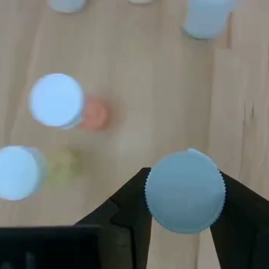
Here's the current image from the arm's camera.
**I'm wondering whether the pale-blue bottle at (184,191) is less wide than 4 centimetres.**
Yes

